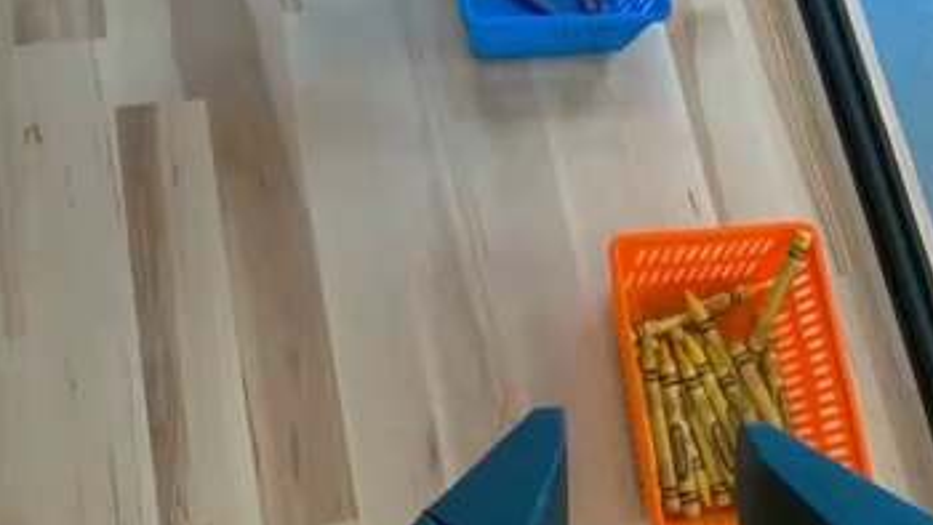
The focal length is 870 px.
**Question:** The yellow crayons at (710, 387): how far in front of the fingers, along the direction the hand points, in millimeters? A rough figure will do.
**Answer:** 318 mm

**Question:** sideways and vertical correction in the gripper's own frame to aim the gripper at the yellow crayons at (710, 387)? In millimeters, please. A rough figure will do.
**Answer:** 53 mm to the right, then 145 mm down

